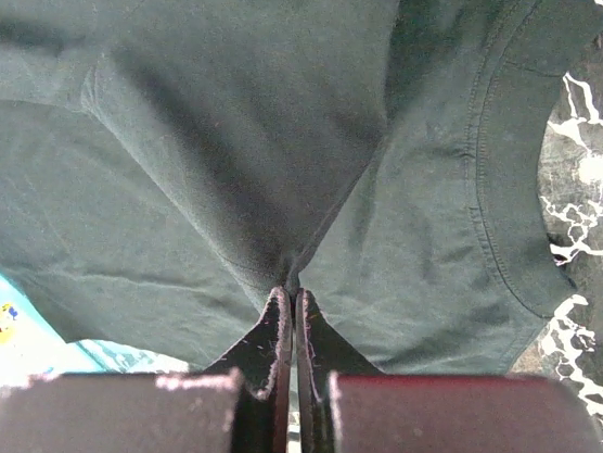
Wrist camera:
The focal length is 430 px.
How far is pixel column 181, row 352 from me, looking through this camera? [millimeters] 485 millimeters or so.
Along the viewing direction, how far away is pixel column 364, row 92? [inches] Roughly 7.6 inches from the viewpoint.
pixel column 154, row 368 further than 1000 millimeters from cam no
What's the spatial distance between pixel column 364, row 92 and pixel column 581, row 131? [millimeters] About 91 millimeters, straight-line.
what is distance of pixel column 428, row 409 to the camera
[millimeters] Looks like 32 millimeters.
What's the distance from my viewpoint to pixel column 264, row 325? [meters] It's roughly 0.107 meters from the lens.
